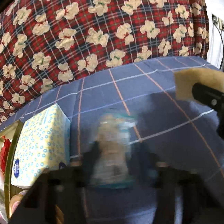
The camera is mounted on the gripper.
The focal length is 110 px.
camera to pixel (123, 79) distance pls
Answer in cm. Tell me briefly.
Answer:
About 27.0 cm from the camera.
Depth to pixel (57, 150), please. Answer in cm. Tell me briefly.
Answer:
Roughly 11.5 cm.
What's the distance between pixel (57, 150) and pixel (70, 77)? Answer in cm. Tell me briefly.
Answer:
30.2 cm or so.
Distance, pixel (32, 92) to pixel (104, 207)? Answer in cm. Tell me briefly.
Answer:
43.4 cm
